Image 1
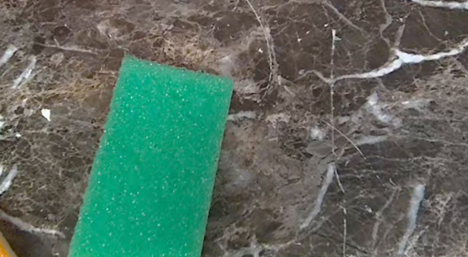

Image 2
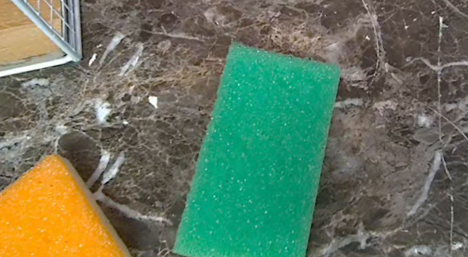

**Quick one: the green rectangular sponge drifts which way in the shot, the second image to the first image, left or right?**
left

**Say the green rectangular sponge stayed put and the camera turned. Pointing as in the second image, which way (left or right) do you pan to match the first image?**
right

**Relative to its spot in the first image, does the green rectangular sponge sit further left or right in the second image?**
right

